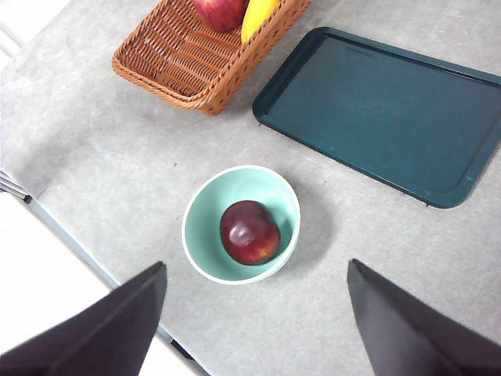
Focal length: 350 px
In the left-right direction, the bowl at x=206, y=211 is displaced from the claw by fifty-seven millimetres to the left.
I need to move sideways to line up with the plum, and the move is eight millimetres to the left.
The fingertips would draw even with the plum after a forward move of one hundred ninety-two millimetres.
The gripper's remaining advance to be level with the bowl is two hundred fifty-two millimetres.
